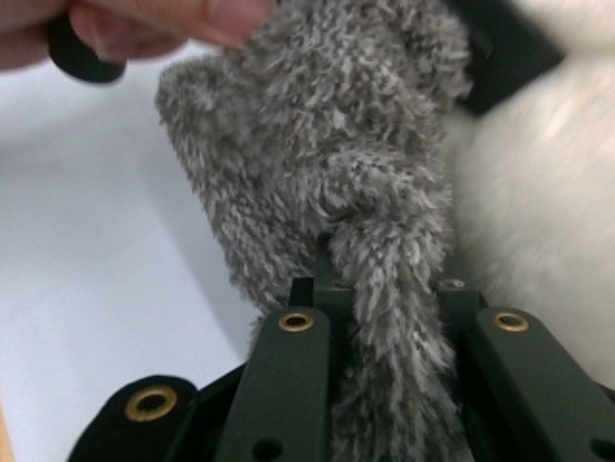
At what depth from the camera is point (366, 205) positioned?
0.270 ft

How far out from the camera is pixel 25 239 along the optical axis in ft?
0.703

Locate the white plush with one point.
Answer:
(610, 222)

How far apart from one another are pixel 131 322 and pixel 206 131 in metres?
0.114

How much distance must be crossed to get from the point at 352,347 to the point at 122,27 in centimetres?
10.7

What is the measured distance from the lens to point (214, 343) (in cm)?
17.4

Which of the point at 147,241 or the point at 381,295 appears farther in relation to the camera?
the point at 147,241

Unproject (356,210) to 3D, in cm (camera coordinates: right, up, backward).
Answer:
(1.0, 0.4, -8.4)

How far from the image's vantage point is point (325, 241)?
91mm

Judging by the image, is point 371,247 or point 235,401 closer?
point 235,401

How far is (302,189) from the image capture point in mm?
92

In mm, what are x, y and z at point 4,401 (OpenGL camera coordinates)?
(-122, -69, -180)

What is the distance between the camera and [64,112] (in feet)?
0.819

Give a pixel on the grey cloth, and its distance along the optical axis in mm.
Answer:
(389,280), 74 mm

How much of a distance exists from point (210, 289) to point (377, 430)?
0.127 m

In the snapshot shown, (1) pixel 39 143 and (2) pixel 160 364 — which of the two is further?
(1) pixel 39 143

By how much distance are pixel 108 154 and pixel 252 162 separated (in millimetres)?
161

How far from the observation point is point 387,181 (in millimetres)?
80

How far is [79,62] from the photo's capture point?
14.0 cm
